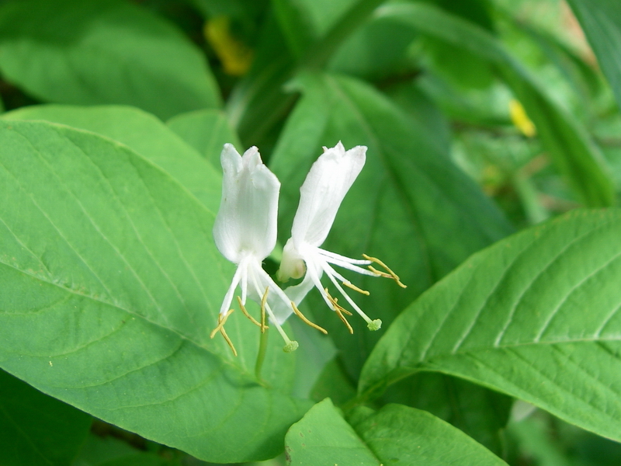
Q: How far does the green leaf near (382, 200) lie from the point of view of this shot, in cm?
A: Roughly 14.1 centimeters.
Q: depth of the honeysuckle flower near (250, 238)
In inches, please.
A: Looks like 3.5 inches.
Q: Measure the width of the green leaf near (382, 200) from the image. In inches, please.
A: That'd be about 1.3 inches.
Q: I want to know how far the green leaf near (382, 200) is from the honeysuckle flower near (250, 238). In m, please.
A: Close to 0.056 meters.
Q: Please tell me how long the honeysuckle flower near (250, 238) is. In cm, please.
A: I'd put the honeysuckle flower near (250, 238) at 2.2 centimeters.
